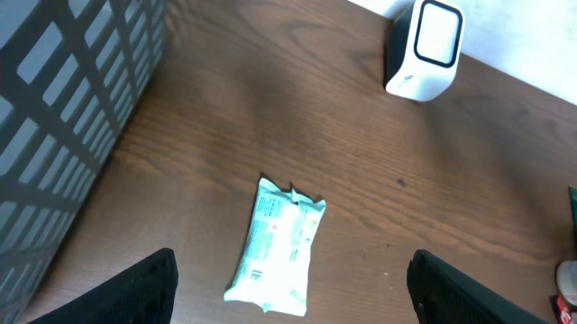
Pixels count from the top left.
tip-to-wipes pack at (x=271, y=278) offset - left by 19 mm, then down by 169 mm, then forward by 147 mm
